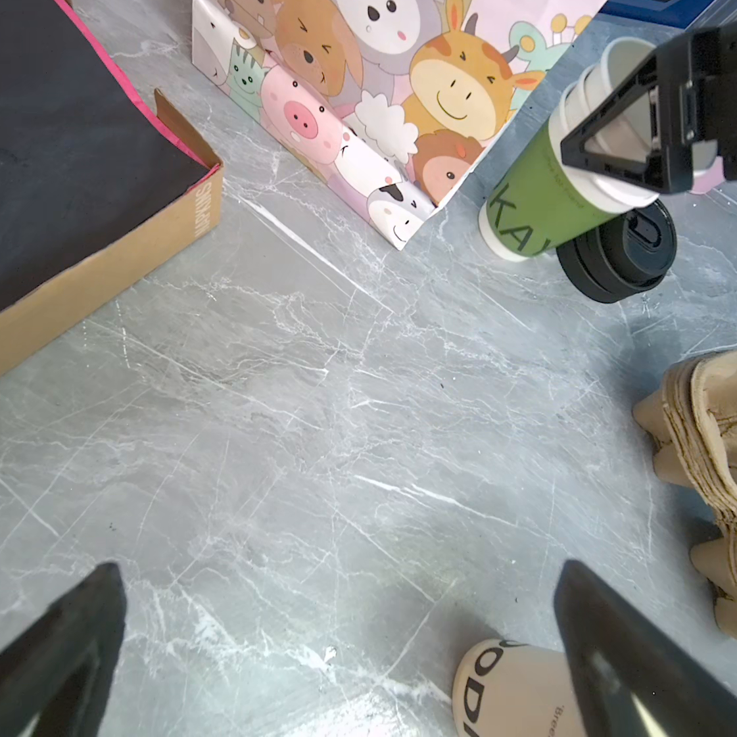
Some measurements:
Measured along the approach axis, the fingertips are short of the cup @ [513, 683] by 6.4 centimeters.
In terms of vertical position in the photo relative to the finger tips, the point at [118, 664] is further down.
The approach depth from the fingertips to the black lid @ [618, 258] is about 29.3 centimeters.
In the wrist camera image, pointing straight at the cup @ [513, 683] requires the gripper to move down.
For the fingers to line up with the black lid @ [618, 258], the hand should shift 22.9 centimeters right.
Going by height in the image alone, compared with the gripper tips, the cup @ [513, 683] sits lower.
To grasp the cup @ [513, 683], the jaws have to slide right.
